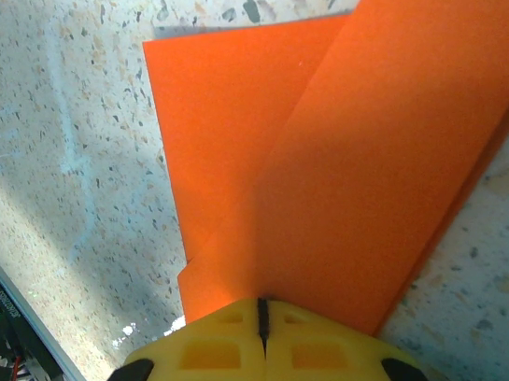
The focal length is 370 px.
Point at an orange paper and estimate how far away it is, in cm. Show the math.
Position in the image: (328, 148)
Endpoints: (352, 14), (352, 326)
Apparent size = 326 - 14 = 312 px
Actual size: about 5.8 cm
Depth = focal length * actual size / apparent size = 370 * 5.8 / 312 = 6.9 cm
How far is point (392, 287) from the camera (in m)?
0.065
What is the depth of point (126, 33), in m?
0.095
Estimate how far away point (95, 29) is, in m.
0.104
